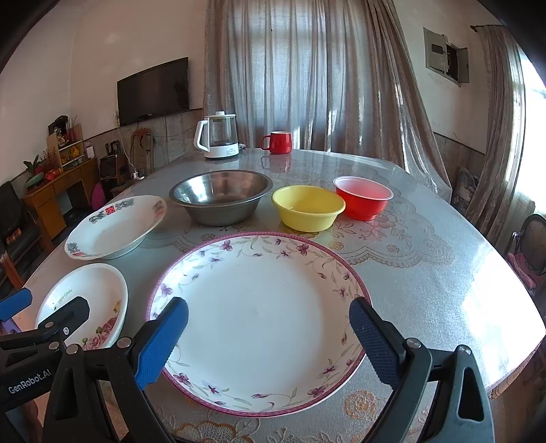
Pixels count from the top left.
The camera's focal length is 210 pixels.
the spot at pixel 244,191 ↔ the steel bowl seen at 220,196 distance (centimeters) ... 5
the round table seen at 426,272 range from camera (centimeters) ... 23
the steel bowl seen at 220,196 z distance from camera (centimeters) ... 38
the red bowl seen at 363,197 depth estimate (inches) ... 12
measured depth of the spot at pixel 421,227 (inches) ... 13
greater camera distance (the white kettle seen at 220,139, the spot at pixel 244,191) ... white kettle seen at 220,139
